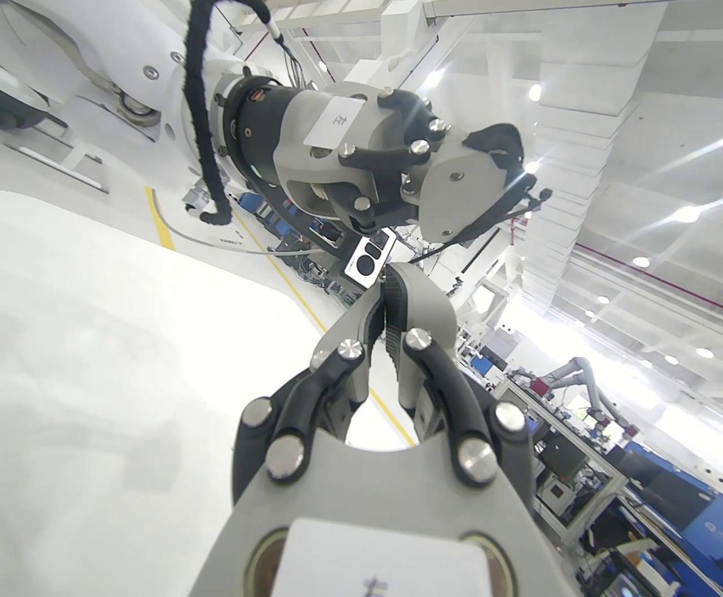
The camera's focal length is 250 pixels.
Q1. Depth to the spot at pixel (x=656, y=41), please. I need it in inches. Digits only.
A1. 114.7

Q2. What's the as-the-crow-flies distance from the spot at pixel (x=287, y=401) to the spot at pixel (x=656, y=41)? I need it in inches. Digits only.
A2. 202.7

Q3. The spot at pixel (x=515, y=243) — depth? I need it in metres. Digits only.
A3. 6.879

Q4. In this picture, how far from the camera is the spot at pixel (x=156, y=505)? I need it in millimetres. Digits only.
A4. 211

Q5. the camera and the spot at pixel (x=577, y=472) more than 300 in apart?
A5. no

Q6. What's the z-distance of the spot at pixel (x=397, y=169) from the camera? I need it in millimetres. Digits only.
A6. 119

